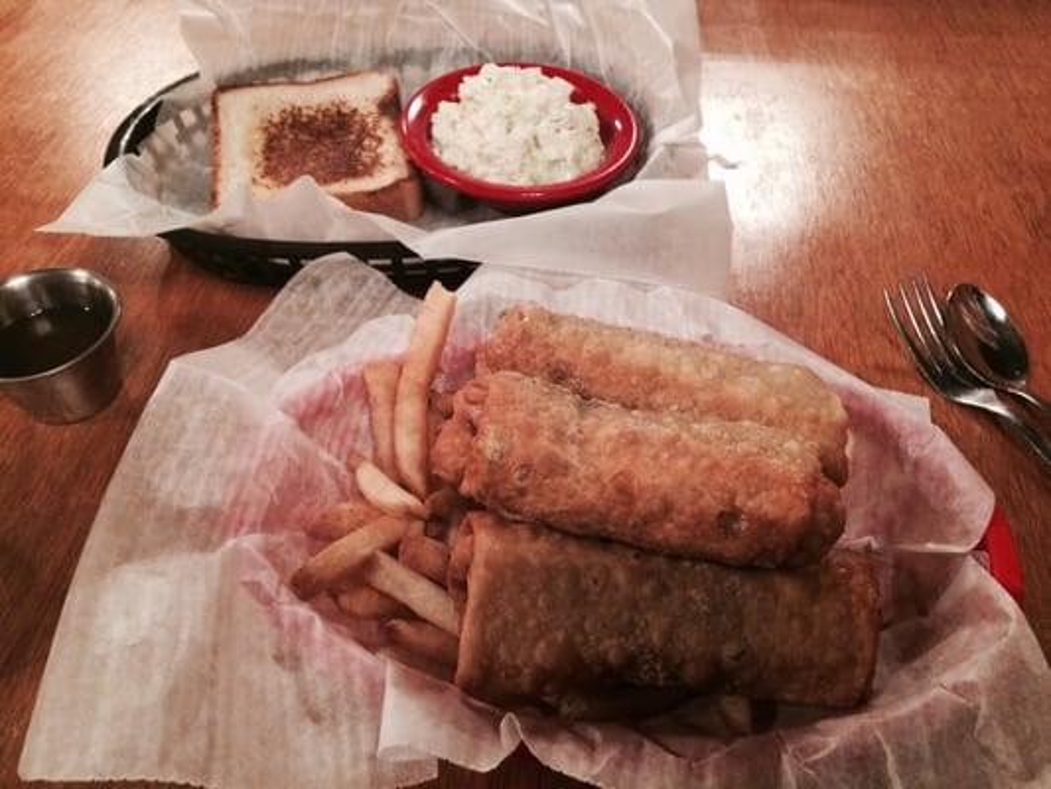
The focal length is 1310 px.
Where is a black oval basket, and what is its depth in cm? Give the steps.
Pixel: (279, 253)
Endpoints: (105, 158), (456, 285)
Apparent span = √((456 - 105)² + (285 - 158)²) = 373 px
Real span ≈ 14.5 cm
Depth = focal length × real span / apparent span = 1310 × 14.5 / 373 = 50.9 cm
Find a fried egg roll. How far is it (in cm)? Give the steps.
Pixel: (655, 620)
Endpoints: (466, 608), (876, 640)
Apparent span = √((876 - 466)² + (640 - 608)²) = 411 px
Real span ≈ 11.8 cm
Depth = focal length × real span / apparent span = 1310 × 11.8 / 411 = 37.6 cm
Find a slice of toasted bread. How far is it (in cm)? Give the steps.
Pixel: (316, 141)
Endpoints: (213, 125), (407, 156)
Apparent span = √((407 - 213)² + (156 - 125)²) = 196 px
Real span ≈ 8.7 cm
Depth = focal length × real span / apparent span = 1310 × 8.7 / 196 = 58.1 cm
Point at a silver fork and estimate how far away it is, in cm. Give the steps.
Pixel: (943, 361)
Endpoints: (886, 288), (1050, 466)
Apparent span = √((1050 - 886)² + (466 - 288)²) = 242 px
Real span ≈ 9.3 cm
Depth = focal length × real span / apparent span = 1310 × 9.3 / 242 = 50.3 cm
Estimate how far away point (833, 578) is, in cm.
38.5
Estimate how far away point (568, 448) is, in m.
0.378
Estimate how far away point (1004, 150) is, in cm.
61.6
